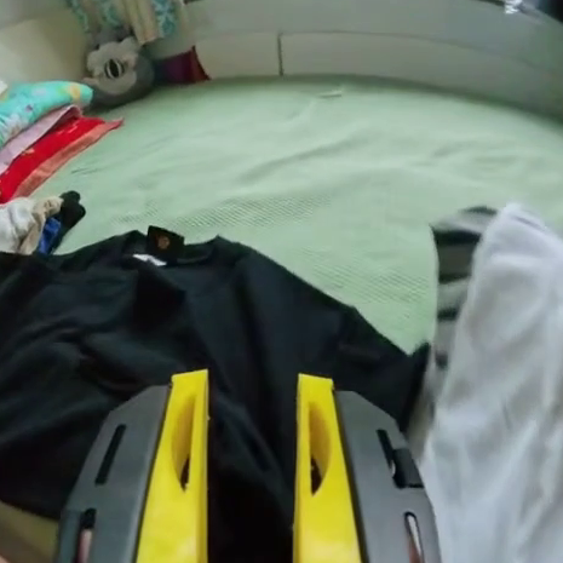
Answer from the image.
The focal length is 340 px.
Q: Who is nearer to the camera, the spot at (529,181) or the spot at (345,219)? Answer in JSON.
A: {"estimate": "spot at (345,219)"}
Q: Who is nearer to the camera, the spot at (371,165) or the spot at (538,378)? Answer in JSON.
A: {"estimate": "spot at (538,378)"}
Q: Who is nearer to the camera, the spot at (448,155) or the spot at (268,239)? Answer in JSON.
A: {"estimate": "spot at (268,239)"}
Q: Quick one: depth of the spot at (448,154) (mm)? Roughly is fine. Answer in JSON.
A: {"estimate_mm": 832}
